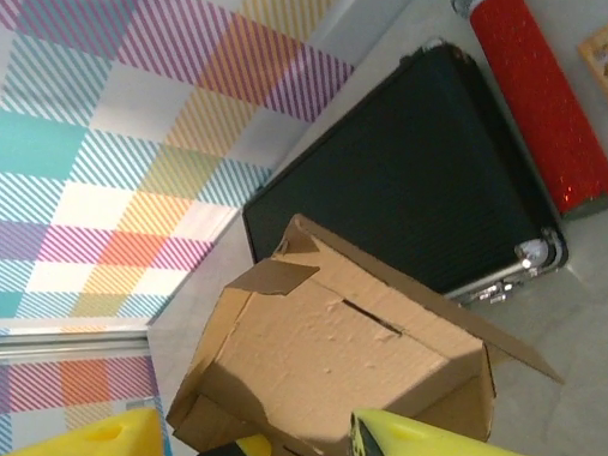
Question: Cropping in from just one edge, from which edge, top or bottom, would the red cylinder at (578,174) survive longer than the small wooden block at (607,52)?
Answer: Top

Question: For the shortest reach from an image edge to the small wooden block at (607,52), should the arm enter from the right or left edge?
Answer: Right

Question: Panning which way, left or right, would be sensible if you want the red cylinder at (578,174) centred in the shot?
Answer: Right

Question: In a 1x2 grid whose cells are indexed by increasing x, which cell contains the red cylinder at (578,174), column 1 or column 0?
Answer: Column 1

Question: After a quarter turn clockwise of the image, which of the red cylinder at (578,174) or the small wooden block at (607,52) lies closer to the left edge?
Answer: The red cylinder

